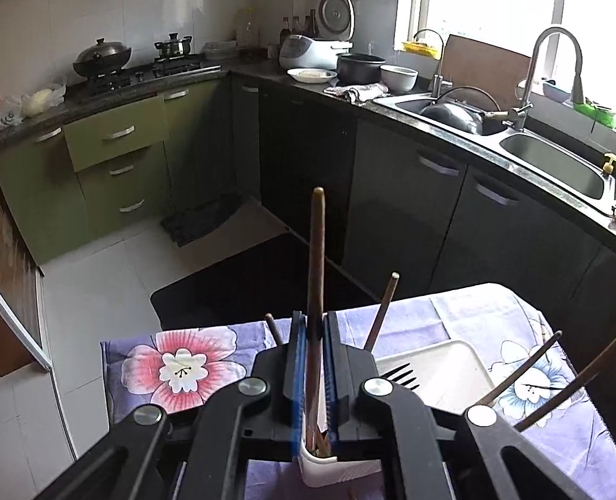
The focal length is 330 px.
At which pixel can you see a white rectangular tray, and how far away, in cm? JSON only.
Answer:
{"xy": [445, 374], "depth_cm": 22.1}

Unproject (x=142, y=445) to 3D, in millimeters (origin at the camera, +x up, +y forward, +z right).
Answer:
(-42, 56, -36)

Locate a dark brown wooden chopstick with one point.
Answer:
(316, 266)

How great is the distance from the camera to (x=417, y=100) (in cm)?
109.2

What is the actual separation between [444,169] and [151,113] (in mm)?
1221

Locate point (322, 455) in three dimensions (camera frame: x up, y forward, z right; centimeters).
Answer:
(-12.4, 17.3, 0.8)

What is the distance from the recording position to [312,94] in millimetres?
1101

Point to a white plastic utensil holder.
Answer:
(337,474)

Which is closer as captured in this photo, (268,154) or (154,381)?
(154,381)

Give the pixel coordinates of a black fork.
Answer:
(402, 379)

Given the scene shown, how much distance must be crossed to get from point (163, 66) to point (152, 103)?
1.339 ft

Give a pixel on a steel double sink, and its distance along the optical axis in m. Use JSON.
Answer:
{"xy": [553, 163], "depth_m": 0.888}

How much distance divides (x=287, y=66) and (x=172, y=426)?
152.5 centimetres

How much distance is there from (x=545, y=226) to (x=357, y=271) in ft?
2.690

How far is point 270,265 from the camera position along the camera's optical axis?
1.549 m

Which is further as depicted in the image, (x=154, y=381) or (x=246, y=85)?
(x=246, y=85)

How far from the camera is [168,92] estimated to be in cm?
134.2

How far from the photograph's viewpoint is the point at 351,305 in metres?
1.342

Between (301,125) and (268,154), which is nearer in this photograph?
(301,125)

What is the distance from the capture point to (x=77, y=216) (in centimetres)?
137.5

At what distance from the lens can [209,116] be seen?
1.561 metres

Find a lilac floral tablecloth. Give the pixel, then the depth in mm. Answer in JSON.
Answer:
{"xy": [186, 369], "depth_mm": 376}

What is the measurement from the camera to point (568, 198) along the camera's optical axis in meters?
0.591
